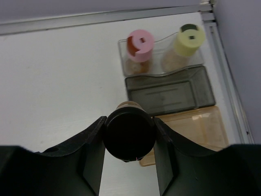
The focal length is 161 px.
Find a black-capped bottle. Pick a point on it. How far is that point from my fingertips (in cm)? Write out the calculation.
Where the fingertips would meet: pixel (129, 119), depth: about 14.9 cm
Black-capped bottle: pixel (129, 141), depth: about 11.7 cm
Forward = object depth - fingertip depth = 11.7 - 14.9 = -3.2 cm
Right of the fingertips: about 0.0 cm
Down from the fingertips: about 1.1 cm
Total distance = sqrt(forward^2 + right^2 + down^2) = sqrt((-3.2)^2 + 0.0^2 + 1.1^2) = 3.4 cm
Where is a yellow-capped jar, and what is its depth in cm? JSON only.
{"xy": [191, 39], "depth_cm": 26.8}
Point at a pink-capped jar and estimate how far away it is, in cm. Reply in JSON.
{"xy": [140, 42], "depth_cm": 26.6}
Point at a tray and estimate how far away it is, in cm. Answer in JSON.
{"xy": [169, 93], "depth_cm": 36.1}
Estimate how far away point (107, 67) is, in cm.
37.4
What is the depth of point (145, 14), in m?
0.42
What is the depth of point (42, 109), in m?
0.35
